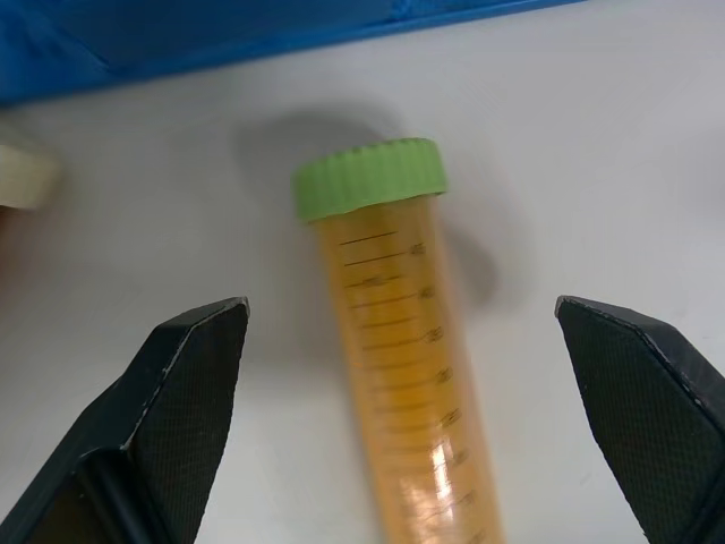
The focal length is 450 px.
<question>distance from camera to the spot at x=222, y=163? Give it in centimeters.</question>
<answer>roughly 11.9 centimeters</answer>
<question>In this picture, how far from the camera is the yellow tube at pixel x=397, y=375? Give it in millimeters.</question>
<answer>roughly 104 millimeters</answer>
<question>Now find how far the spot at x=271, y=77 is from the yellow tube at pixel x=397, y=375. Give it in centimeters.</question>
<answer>roughly 8.4 centimeters</answer>
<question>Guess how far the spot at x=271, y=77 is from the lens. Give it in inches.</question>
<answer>roughly 4.7 inches</answer>
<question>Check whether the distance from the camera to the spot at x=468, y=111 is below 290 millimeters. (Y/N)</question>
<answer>Y</answer>
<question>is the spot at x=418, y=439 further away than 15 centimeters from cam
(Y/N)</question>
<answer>N</answer>
